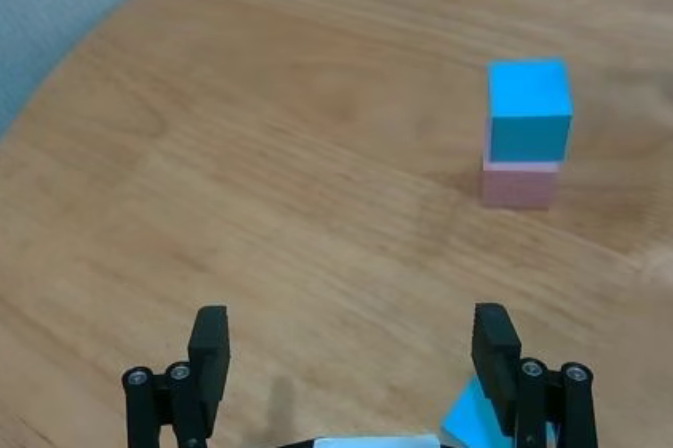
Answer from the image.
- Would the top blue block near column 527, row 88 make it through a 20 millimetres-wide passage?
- no
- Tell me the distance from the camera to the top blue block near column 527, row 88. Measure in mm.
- The depth is 247 millimetres.
